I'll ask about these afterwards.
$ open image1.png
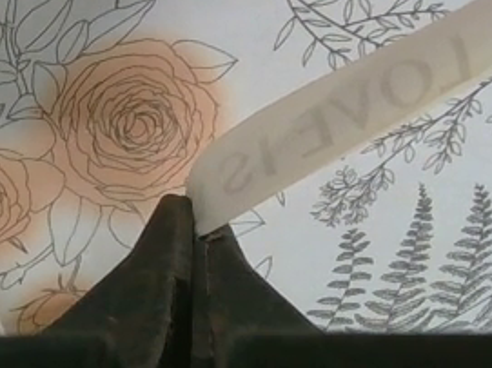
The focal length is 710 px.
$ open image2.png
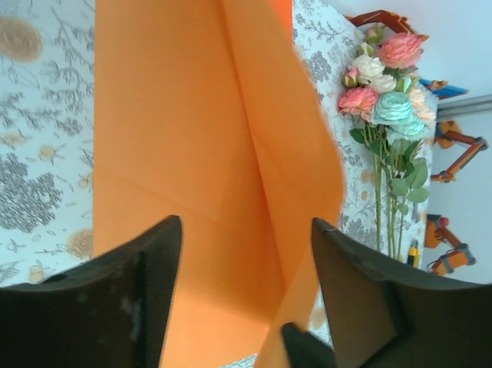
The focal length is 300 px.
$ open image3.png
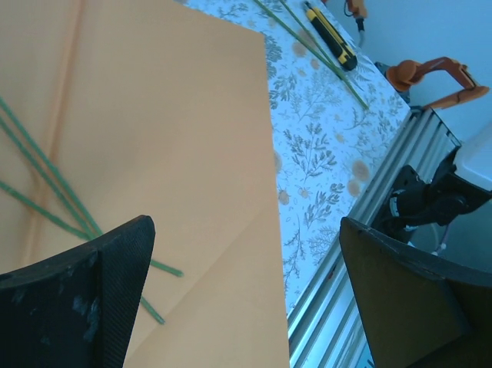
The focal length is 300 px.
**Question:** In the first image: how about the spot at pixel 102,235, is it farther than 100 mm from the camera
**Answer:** Yep

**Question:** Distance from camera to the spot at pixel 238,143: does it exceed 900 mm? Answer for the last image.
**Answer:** Nope

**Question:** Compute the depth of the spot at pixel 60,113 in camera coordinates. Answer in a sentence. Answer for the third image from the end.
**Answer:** The spot at pixel 60,113 sits about 159 mm away.

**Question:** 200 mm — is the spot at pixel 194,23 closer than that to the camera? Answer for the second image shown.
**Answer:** Nope

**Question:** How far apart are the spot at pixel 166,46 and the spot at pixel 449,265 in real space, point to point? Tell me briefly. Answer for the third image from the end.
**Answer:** Approximately 112 mm.

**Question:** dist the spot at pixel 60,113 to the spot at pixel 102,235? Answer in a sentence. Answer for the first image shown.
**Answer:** That's roughly 35 mm.

